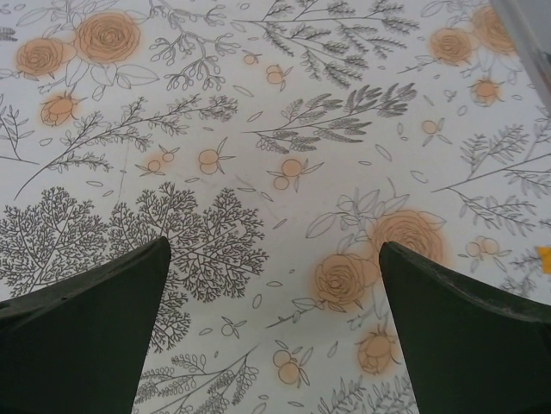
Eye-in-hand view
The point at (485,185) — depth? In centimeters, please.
19.7 cm
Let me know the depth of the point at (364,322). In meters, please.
0.172 m
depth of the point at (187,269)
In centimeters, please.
17.4 cm
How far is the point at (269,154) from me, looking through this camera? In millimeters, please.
194 mm
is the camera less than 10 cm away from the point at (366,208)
no
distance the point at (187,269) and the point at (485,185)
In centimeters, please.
17.6 cm
